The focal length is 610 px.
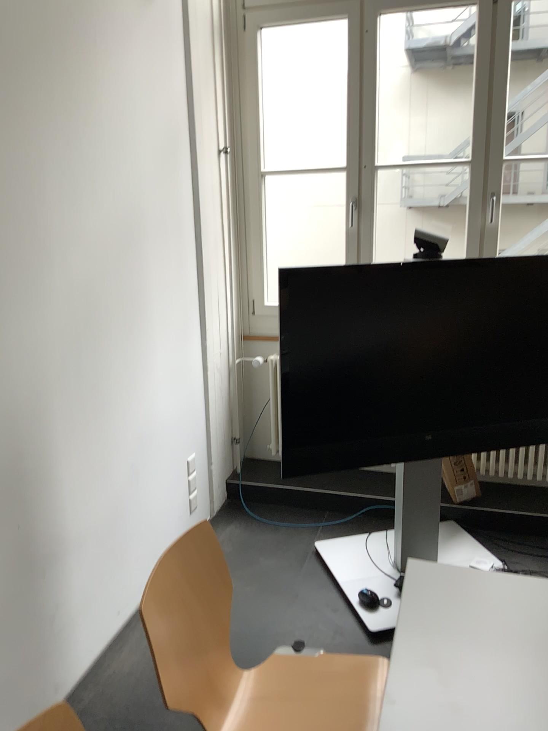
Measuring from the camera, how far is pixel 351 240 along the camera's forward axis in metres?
3.30

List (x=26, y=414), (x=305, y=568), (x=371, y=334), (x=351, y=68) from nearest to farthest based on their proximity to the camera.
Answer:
(x=26, y=414)
(x=371, y=334)
(x=305, y=568)
(x=351, y=68)

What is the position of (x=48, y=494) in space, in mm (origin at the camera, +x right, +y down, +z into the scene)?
(-714, 435, 1935)

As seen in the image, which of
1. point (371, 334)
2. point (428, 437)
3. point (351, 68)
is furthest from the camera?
point (351, 68)

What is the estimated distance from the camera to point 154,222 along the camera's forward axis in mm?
2539

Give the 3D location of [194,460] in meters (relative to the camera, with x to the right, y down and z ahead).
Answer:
(-0.39, 0.50, 2.98)

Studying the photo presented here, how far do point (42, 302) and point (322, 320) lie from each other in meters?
1.00

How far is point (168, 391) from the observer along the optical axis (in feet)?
9.00

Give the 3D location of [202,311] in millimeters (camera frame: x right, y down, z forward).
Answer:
(-353, -233, 3059)

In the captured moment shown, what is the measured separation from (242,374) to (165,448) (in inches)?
38.3

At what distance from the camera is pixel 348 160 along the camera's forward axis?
3178mm

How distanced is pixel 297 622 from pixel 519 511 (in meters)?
1.33

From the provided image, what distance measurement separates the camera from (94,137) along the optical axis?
2.08 meters

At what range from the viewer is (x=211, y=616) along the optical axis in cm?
151

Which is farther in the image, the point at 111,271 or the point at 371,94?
the point at 371,94

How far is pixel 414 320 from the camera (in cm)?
244

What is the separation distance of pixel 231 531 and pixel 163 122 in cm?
196

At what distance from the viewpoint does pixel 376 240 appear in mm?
3232

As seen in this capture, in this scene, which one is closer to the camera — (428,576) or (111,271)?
(428,576)

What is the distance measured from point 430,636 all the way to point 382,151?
2508 millimetres

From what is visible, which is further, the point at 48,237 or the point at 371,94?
the point at 371,94

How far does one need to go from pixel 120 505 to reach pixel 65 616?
1.50 feet

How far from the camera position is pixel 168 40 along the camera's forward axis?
2.54 m
